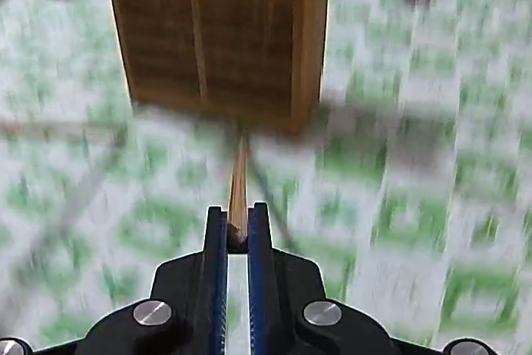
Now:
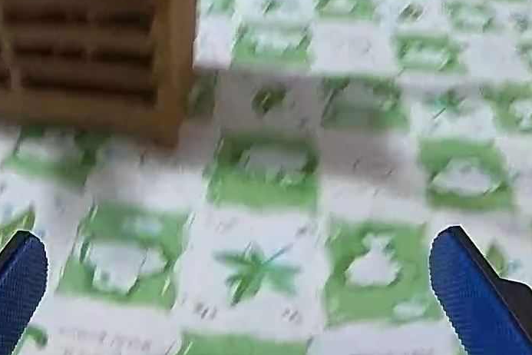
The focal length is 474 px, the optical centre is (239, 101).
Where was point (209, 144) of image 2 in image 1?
[322, 137]
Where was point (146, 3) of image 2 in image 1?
[289, 53]
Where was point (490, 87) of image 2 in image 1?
[526, 123]
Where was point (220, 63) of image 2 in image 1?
[337, 94]
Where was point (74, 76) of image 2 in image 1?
[242, 88]
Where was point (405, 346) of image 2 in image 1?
[416, 262]
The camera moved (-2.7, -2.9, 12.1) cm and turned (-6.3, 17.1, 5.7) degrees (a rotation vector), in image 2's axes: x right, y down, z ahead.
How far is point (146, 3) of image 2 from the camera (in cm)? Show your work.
Match in image 1: (289, 53)
Lens distortion: small
Without the rotation = (289, 53) rotated by (6.3, -17.1, -5.7) degrees = (138, 0)
Shift in x = 138 - 146 = -8 px, too small to triangulate
Estimated depth: about 16.3 cm
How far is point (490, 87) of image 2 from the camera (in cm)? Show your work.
Match in image 1: (526, 123)
Lens distortion: too large to triangulate
Estimated depth: about 24.2 cm
